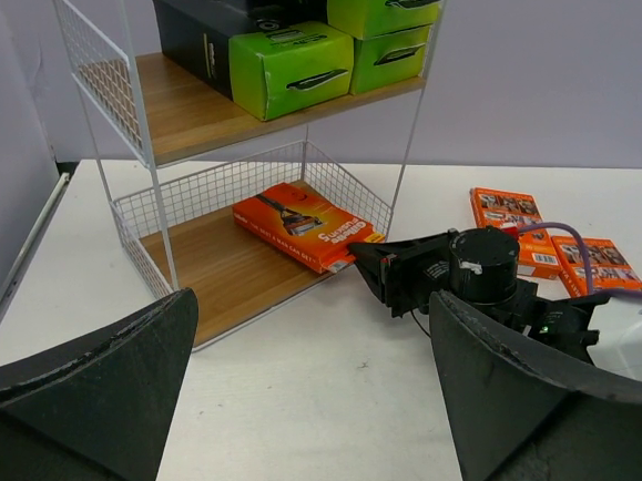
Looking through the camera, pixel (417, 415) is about 44.6 centimeters away.
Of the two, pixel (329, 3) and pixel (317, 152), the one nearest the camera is pixel (329, 3).
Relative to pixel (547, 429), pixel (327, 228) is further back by 50.0 centimeters.
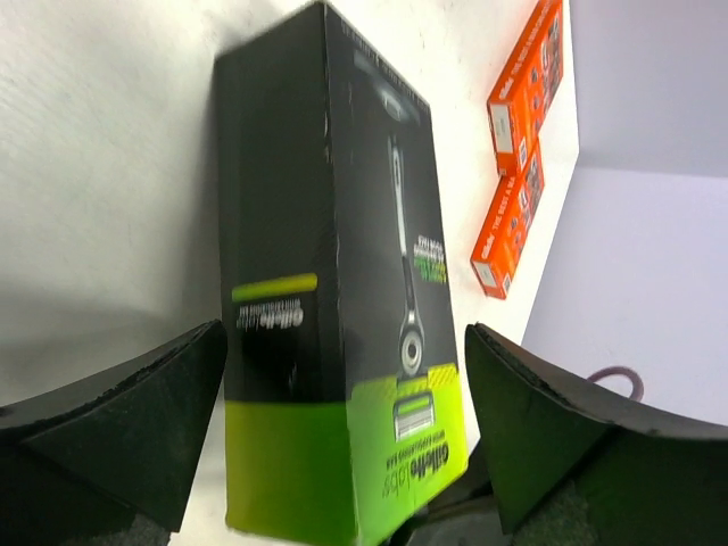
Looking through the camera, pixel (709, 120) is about 68.7 centimeters away.
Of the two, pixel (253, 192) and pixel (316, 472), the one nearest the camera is pixel (316, 472).
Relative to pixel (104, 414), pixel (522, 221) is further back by 45.1 centimeters.
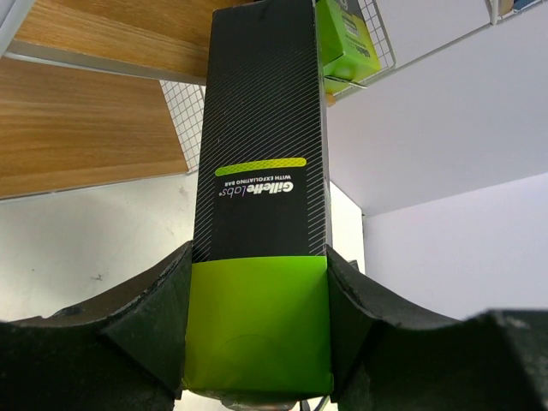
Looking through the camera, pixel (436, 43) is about 29.9 centimeters away.
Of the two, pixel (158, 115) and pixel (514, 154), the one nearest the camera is pixel (158, 115).
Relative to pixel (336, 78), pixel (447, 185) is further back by 59.0 centimeters.
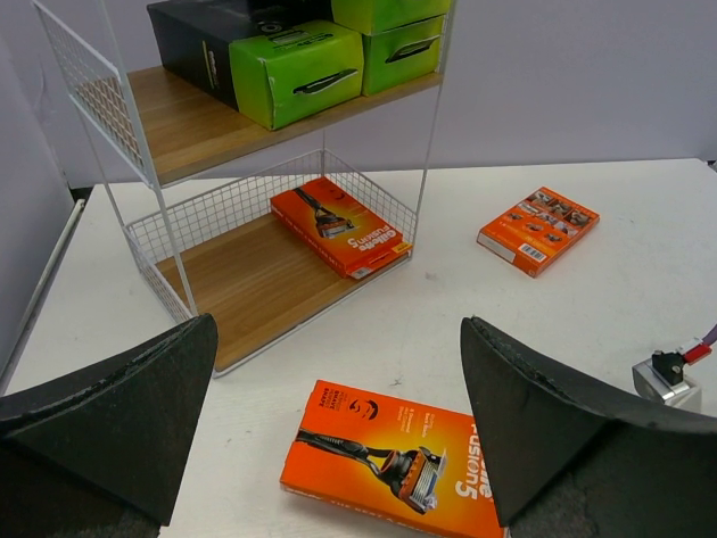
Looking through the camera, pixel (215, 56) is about 35.7 centimeters away.
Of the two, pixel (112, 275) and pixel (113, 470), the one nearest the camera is pixel (113, 470).
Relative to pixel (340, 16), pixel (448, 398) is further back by 10.6 centimeters.
